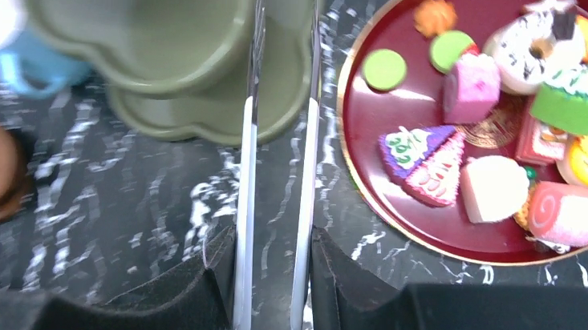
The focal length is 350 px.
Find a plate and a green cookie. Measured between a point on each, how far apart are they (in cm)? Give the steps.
Plate: pixel (490, 243), depth ≈ 34.0 cm
Green cookie: pixel (384, 66), depth ≈ 37.0 cm
Difference across the image ≈ 20.9 cm
Depth difference = 37.0 − 34.0 = 3.0 cm
Distance = √(difference across the image² + depth difference²) = √(20.9² + 3.0²) = 21.1 cm
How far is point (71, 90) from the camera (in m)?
0.448
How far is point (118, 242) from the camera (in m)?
0.414
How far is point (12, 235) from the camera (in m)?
0.440
